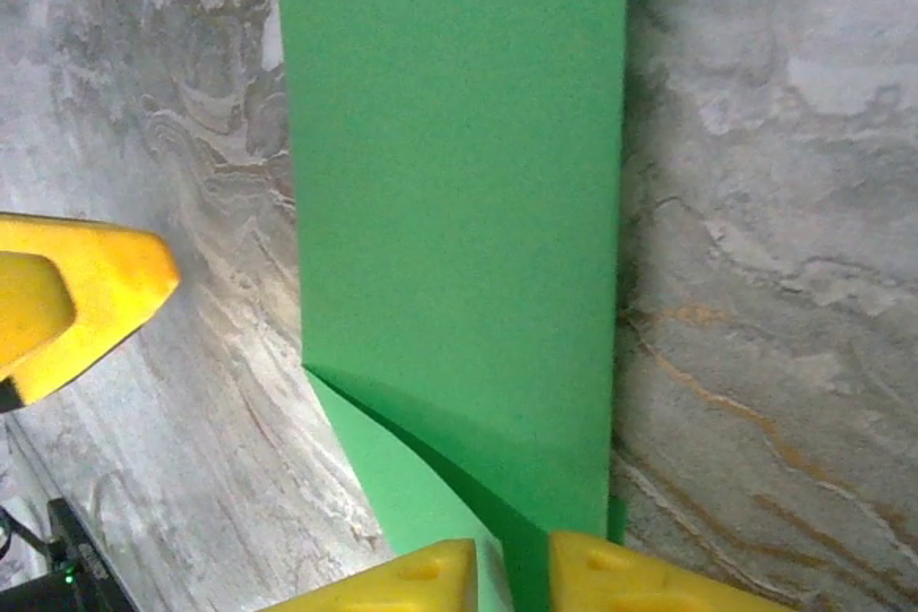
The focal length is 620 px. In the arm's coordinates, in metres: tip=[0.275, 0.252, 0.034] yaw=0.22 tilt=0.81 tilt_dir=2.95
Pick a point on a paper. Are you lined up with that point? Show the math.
Paper: pixel (453, 79)
Spot straight below the gripper: (577, 528)
Gap right in the picture ≈ -0.026 m
Gap up in the picture ≈ 0.077 m
Picture right, in the arm's axes = (cos(yaw), sin(yaw)) = (cos(0.22), sin(0.22)) = (0.976, 0.218)
Picture up, in the arm's axes = (-sin(yaw), cos(yaw)) = (-0.218, 0.976)
Move = gap right × picture right + gap up × picture up = -0.026 × (0.976, 0.218) + 0.077 × (-0.218, 0.976) = (-0.042, 0.069) m
New position = tip + move = (0.275, 0.252) + (-0.042, 0.069) = (0.233, 0.321) m
Distance to move = √((-0.042)² + 0.069²) = 0.081 m
Lined up (within 0.02 m)? 0.081 ≥ 0.02, so no
